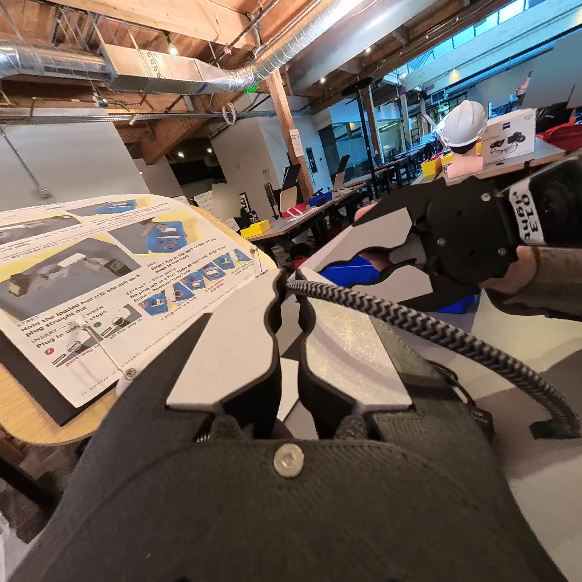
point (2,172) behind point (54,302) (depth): 9.0 ft
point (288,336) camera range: 1.7 ft
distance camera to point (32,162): 10.5 ft
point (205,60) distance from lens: 13.8 ft
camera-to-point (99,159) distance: 12.3 ft
